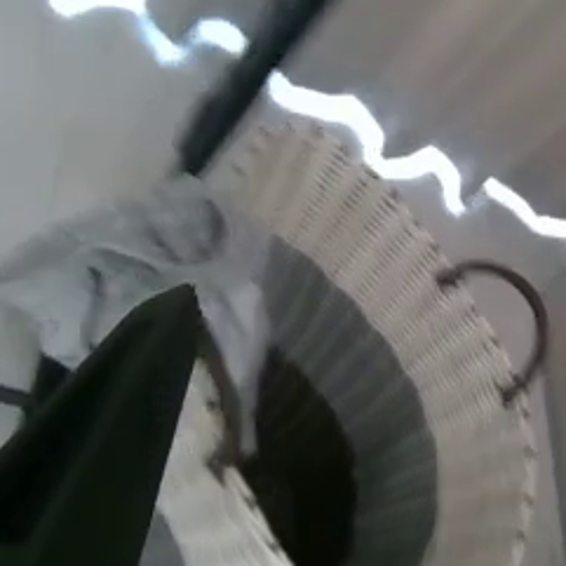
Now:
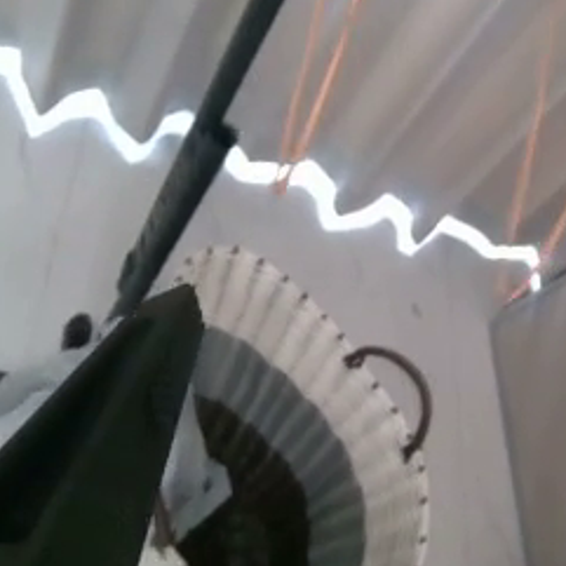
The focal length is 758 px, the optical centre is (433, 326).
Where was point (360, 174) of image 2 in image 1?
[412, 117]
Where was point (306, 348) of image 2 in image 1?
[386, 263]
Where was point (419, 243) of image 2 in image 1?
[466, 204]
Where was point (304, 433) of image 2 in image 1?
[363, 373]
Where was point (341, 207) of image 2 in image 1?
[389, 150]
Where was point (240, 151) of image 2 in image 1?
[283, 75]
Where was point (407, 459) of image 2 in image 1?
[507, 404]
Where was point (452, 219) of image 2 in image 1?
[498, 184]
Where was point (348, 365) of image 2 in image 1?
[441, 284]
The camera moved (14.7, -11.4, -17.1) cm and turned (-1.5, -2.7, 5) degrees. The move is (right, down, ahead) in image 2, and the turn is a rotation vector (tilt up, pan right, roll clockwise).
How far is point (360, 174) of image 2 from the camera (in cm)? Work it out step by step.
In image 1: (412, 117)
Lens distortion: small
With the camera's turn undone = (412, 117) rotated by (1.5, 2.7, -5) degrees = (429, 97)
Disparity in y = 97 − 174 = -77 px
Pixels from centre = 97 − 326 = -229 px
Depth = (focal length × move down − pixels from centre × move ahead) ÷ disparity = (758 × (-11.4) − (-229) × (-17.1)) ÷ (-77) = (-8641.2 − 3915.9) ÷ (-77) = -12557.1 ÷ (-77) = 163.1 cm
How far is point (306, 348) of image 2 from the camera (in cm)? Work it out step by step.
In image 1: (386, 263)
Lens distortion: small
With the camera's turn undone = (386, 263) rotated by (1.5, 2.7, -5) degrees = (415, 246)
Disparity in x = 415 − 306 = 109 px
Pixels from centre = 415 − 433 = -18 px
Depth = (focal length × move right − pixels from centre × move ahead) ÷ disparity = (758 × 14.7 − (-18) × (-17.1)) ÷ 109 = (11142.6 − 307.8) ÷ 109 = 10834.8 ÷ 109 = 99.4 cm
